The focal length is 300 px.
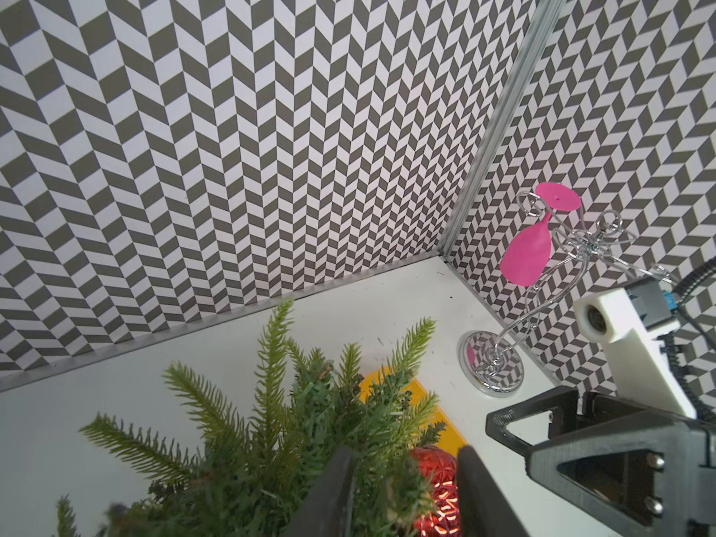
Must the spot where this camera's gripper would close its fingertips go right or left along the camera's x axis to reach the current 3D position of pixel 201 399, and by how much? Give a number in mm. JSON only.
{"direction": "left", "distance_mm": 91}

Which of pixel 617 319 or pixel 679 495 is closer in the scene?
pixel 679 495

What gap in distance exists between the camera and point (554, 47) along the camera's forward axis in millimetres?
519

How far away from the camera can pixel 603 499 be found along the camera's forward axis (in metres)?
0.14

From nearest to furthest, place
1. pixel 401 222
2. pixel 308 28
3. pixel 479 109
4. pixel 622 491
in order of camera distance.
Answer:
pixel 622 491 < pixel 308 28 < pixel 479 109 < pixel 401 222

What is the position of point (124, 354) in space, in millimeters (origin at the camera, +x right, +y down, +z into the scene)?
(-373, 131, 513)

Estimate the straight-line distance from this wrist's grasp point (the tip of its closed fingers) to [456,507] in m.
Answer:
0.15

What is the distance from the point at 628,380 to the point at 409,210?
1.717ft

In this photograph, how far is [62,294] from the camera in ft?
1.43

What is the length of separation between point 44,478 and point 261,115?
50.2cm

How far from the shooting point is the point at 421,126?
53.8cm

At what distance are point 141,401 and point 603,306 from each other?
23.05 inches

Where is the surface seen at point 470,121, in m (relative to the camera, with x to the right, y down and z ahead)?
(0.225, -0.271, 0.586)

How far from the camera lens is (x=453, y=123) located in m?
0.57

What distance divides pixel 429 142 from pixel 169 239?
0.46 metres

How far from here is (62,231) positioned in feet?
1.28

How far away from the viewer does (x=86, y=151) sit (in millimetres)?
352

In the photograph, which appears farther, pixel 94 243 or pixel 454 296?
pixel 454 296

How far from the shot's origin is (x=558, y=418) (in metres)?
0.21

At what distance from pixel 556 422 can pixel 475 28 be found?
0.52 meters

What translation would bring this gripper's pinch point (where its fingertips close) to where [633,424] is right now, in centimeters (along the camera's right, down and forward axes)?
(13.4, 2.1, 4.8)

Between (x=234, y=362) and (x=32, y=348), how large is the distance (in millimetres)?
260

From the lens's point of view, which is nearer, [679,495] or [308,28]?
[679,495]

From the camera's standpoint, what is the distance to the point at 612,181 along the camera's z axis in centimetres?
49.6

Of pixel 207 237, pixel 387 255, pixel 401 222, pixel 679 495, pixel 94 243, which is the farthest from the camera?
pixel 387 255

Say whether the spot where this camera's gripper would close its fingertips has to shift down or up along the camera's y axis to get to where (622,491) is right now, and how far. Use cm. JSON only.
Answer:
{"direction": "down", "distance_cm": 6.4}

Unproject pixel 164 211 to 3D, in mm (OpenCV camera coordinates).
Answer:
(-255, -69, 428)
